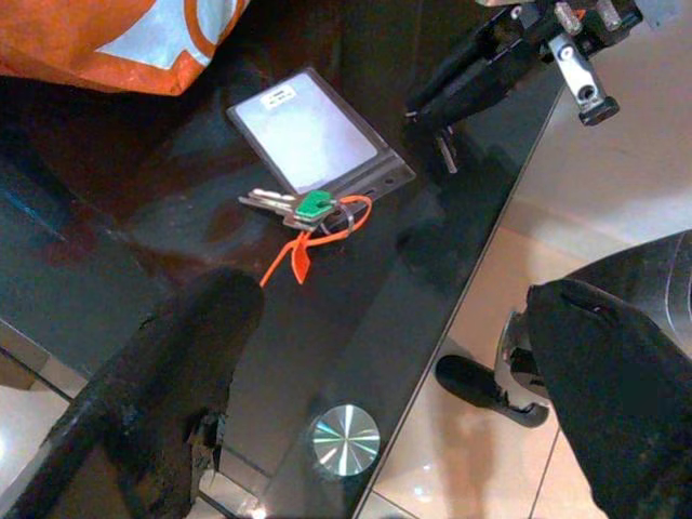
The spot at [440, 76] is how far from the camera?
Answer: 228mm
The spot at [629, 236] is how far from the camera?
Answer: 793mm
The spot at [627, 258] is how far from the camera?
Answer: 341mm
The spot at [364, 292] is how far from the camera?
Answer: 223mm
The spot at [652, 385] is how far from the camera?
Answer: 65mm
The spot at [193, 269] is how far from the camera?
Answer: 231mm
